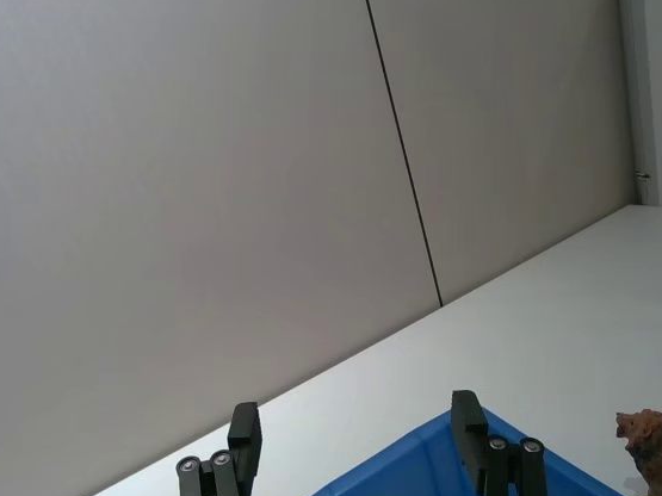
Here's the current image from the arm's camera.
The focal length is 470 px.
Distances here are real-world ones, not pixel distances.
Query: Based on this photo, what's the distance between point <591, 129> and point <189, 311>? No need to be exact.
Result: 0.66 m.
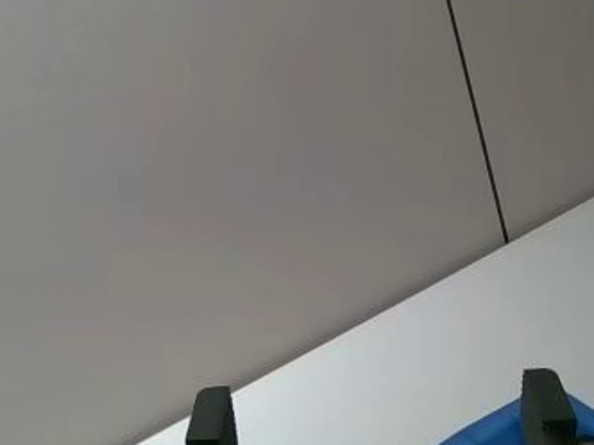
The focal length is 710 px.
Query: Based on this photo, what's the distance between point <378, 376> and point <56, 413>? No need to be exact.
Result: 0.23 m.
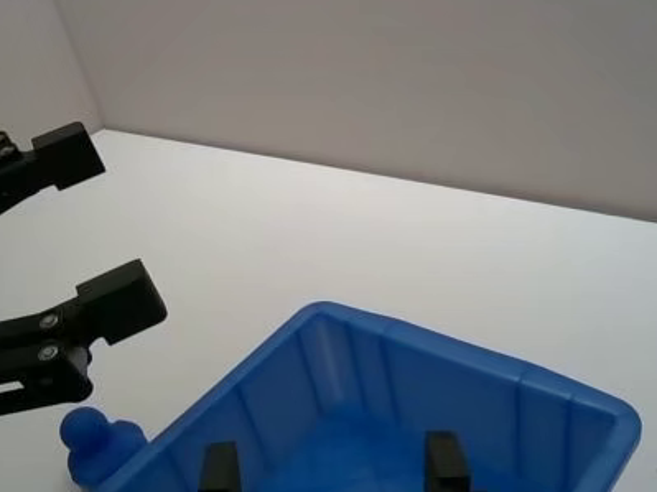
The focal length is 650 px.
Query: Based on this photo, what's the distance between point <13, 61> and point <514, 190>? No need to be exact.
Result: 0.59 m.
